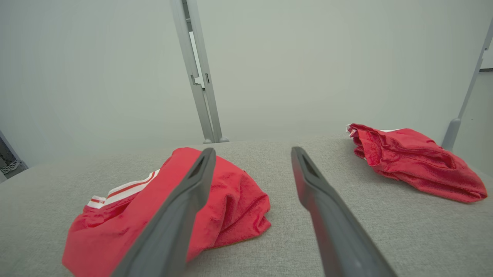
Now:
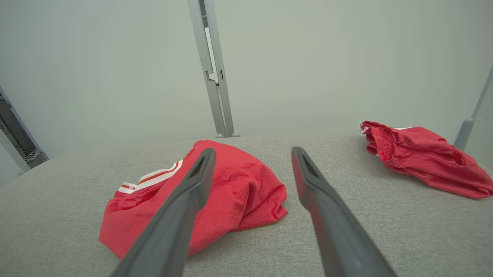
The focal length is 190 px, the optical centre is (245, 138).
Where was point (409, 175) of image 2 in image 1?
[398, 180]
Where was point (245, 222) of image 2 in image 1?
[224, 238]
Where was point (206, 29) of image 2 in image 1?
[191, 33]
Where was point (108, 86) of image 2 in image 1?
[89, 92]
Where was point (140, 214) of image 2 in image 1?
[104, 234]
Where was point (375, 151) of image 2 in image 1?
[363, 155]
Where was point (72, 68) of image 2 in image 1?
[52, 74]
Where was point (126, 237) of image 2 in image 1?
[89, 259]
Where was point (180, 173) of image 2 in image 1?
[154, 184]
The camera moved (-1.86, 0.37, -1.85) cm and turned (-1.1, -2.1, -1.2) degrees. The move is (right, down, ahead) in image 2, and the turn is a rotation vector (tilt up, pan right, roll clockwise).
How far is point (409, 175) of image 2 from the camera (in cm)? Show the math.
In image 1: (398, 180)
Lens distortion: small
Without the rotation = (398, 180) rotated by (1.1, 2.1, 1.2) degrees = (408, 181)
Parallax in y = 181 - 175 = 6 px, too small to triangulate
Estimated depth ≈ 29.4 cm
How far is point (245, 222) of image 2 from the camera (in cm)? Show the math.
In image 1: (224, 238)
Lens distortion: small
Without the rotation = (224, 238) rotated by (1.1, 2.1, 1.2) degrees = (229, 233)
Parallax in x = 229 - 245 = -16 px
Pixels from centre = 229 - 245 = -16 px
Depth = (focal length × move right - pixels from centre × move ahead) / parallax = (190 × (-1.86) - (-16) × (-1.85)) / (-16) = (-353.4 - 29.6) / (-16) = -383 / (-16) = 23.9 cm
